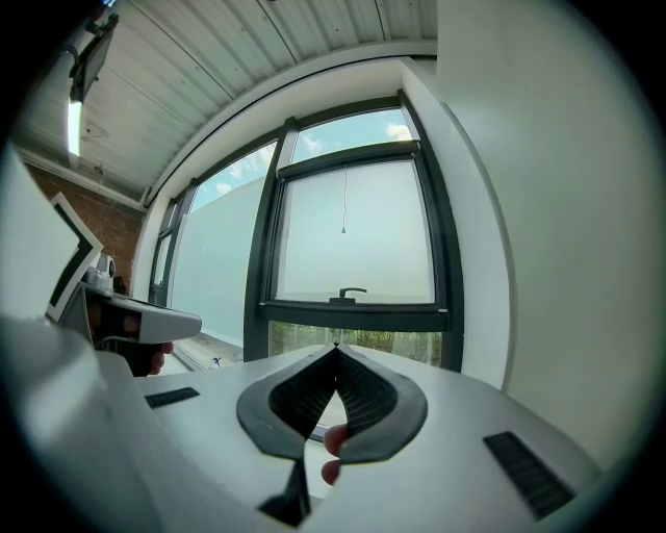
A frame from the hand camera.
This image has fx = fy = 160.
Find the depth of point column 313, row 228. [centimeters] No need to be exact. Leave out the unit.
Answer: 84
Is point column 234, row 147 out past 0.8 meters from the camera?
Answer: yes
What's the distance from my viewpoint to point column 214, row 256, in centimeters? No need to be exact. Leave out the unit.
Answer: 109
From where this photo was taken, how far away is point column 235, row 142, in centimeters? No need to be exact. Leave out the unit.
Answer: 122
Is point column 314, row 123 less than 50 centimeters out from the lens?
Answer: no
